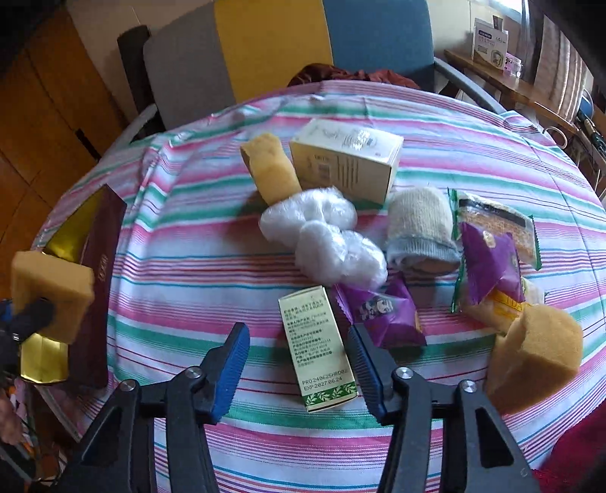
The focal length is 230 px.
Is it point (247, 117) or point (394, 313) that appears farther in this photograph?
point (247, 117)

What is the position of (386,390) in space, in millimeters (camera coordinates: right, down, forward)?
(30, 43, 68)

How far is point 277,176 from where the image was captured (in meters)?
0.175

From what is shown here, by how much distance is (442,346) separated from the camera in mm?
139

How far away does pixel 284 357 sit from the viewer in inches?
6.16

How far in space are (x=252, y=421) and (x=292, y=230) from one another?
0.146m

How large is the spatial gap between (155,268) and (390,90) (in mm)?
429

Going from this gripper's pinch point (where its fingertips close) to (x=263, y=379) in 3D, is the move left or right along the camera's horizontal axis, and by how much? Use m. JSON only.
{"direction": "left", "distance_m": 0.025}

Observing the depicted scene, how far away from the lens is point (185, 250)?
0.711ft

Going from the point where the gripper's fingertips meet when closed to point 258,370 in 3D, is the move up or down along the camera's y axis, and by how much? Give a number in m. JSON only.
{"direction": "down", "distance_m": 0.039}

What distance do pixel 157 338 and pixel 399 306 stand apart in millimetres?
197

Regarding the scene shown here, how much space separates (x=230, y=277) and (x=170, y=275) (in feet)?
0.222

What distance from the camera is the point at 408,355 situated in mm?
142

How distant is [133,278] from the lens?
20.9 centimetres

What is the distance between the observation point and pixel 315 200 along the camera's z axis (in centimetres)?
17.4

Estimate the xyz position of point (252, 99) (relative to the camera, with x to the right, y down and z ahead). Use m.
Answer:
(-0.094, -0.341, 0.386)

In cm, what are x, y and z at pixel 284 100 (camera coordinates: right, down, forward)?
(-2.1, -25.9, 30.0)

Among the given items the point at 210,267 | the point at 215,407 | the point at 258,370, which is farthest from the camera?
the point at 210,267

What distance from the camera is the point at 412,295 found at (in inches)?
6.39

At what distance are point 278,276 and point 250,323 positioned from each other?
0.044 m

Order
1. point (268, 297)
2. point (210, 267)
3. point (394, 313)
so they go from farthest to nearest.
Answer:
point (210, 267) → point (268, 297) → point (394, 313)

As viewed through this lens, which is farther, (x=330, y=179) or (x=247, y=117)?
(x=247, y=117)

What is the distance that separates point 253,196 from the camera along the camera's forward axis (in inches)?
9.29

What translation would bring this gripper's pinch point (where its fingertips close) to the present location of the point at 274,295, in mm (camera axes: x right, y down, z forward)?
(-20, -12, 52)

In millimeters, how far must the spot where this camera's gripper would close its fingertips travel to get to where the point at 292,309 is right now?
16

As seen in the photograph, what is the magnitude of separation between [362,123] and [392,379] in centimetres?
31.7

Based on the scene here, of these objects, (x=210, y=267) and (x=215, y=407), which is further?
(x=210, y=267)
